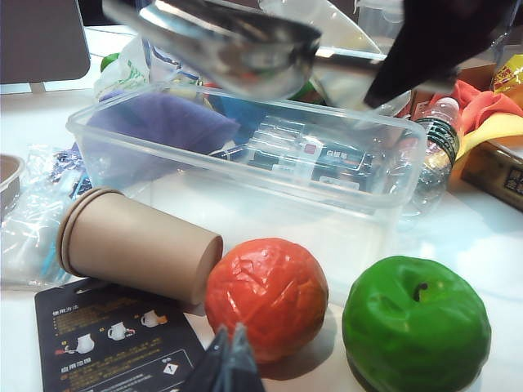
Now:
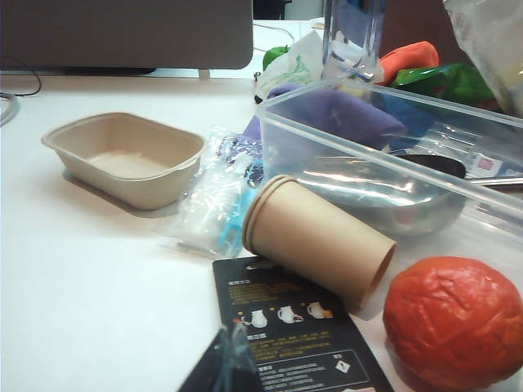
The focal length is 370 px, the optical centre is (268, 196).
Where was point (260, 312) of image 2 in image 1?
[87, 336]
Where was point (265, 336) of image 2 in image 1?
[90, 360]
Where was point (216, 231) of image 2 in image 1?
[36, 260]
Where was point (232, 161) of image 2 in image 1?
[56, 179]
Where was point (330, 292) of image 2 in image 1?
[167, 297]
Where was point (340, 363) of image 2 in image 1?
[168, 366]
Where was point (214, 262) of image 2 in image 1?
[36, 295]
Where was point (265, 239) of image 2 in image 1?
[83, 259]
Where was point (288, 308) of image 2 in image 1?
[120, 324]
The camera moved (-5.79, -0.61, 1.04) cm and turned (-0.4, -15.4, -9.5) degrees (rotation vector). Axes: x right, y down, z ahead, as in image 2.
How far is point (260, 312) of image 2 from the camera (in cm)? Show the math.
In image 1: (87, 336)
Lens distortion: small
With the camera's turn undone = (87, 336) rotated by (0.4, 15.4, 9.5) degrees = (180, 299)
Disparity in x = 180 - 260 = -80 px
Pixels from centre = 180 - 268 = -88 px
Depth = (focal length × move right - pixels from centre × move ahead) / disparity = (370 × (-5.79) - (-88) × 1.04) / (-80) = (-2142.3 - (-91.52)) / (-80) = -2050.78 / (-80) = 25.6 cm
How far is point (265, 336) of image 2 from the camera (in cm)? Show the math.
In image 1: (90, 360)
Lens distortion: small
With the camera's turn undone = (90, 360) rotated by (0.4, 15.4, 9.5) degrees = (179, 321)
Disparity in x = 179 - 265 = -86 px
Pixels from centre = 179 - 268 = -89 px
Depth = (focal length × move right - pixels from centre × move ahead) / disparity = (370 × (-5.79) - (-89) × 1.04) / (-86) = (-2142.3 - (-92.56)) / (-86) = -2049.74 / (-86) = 23.8 cm
